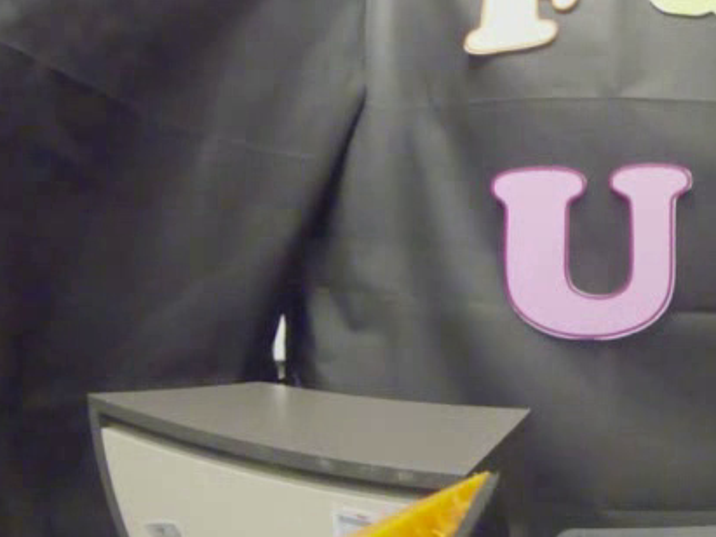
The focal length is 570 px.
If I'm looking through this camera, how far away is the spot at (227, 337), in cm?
The depth is 79.2 centimetres.

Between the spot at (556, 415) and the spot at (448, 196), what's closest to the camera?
The closer one is the spot at (556, 415).

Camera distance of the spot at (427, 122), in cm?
Its depth is about 91.2 centimetres.

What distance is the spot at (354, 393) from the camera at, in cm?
The camera is 88.4 centimetres from the spot at (354, 393).

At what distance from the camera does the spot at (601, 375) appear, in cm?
73.9 centimetres.

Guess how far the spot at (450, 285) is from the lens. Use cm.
Its depth is about 85.5 centimetres.

